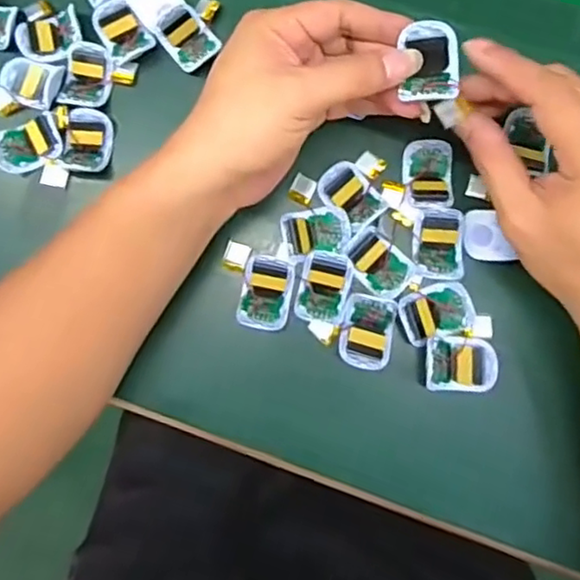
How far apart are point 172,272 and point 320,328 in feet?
0.328

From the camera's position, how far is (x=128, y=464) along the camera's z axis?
1.904ft

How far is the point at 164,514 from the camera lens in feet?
1.782

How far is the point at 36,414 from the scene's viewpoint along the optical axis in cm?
34.2

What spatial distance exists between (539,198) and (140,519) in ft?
1.323

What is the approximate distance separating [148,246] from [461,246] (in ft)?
0.620

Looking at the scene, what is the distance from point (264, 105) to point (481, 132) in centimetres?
11.5

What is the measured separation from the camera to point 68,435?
1.226 ft

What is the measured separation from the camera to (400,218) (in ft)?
1.309

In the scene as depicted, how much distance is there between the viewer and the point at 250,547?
51.1 cm

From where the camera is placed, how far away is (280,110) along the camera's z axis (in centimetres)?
30.0

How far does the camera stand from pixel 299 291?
39.7cm

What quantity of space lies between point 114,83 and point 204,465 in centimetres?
30.3

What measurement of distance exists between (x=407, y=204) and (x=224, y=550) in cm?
28.5

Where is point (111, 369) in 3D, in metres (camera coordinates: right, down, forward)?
(-0.096, 0.037, 0.367)

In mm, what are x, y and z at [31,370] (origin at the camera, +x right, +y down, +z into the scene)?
(-126, 34, 333)

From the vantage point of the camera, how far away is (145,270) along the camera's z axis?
0.333m

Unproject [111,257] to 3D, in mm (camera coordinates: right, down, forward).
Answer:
(-89, -20, 324)
